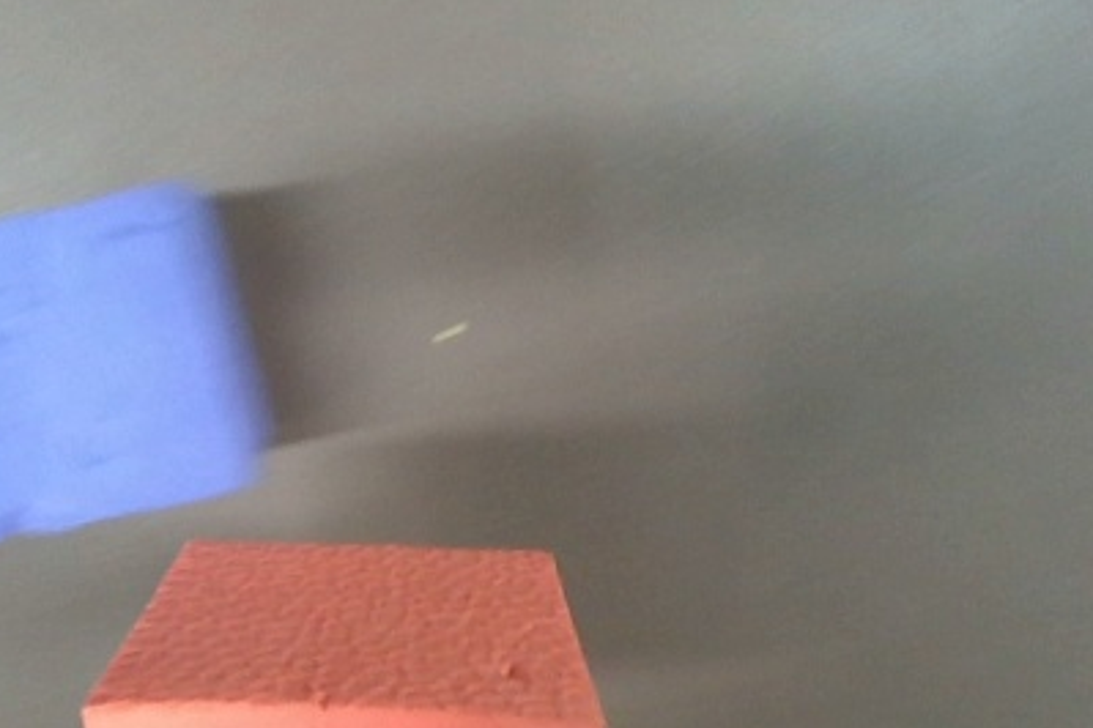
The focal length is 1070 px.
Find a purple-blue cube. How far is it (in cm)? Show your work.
Position in the image: (53, 365)
Endpoints: (24, 215), (96, 522)
Size in pixels = sqrt((96 - 24)^2 + (522 - 215)^2) = 315 px
Real size ≈ 5.8 cm
Depth = focal length * real size / size in pixels = 1070 * 5.8 / 315 = 19.7 cm
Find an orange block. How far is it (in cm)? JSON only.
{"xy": [343, 715], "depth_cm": 11.6}
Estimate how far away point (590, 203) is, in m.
0.26
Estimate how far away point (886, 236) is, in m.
0.27
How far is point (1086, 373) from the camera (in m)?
0.28
